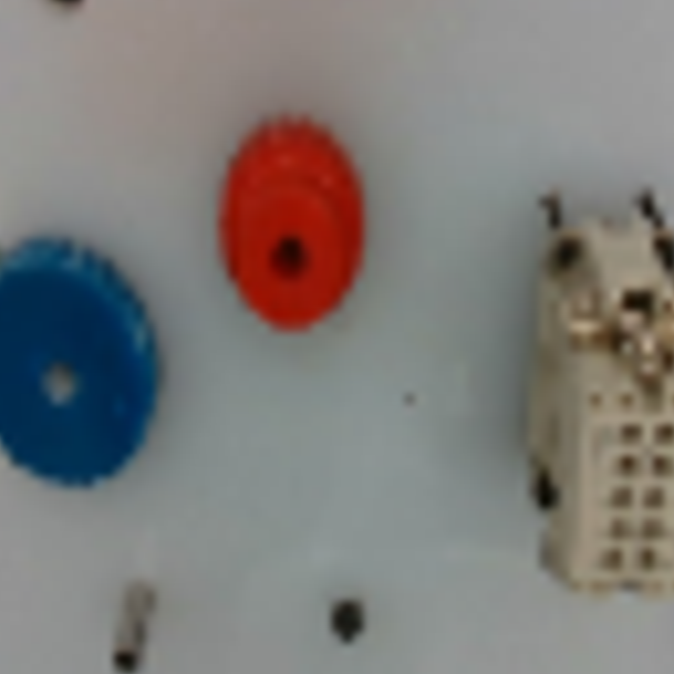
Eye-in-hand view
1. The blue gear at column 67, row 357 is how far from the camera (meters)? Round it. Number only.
0.30
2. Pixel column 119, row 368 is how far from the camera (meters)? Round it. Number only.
0.30
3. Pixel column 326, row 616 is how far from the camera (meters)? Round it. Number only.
0.35
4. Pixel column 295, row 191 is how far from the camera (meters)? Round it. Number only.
0.26
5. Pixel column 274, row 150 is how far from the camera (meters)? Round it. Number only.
0.26
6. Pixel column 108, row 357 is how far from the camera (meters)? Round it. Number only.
0.30
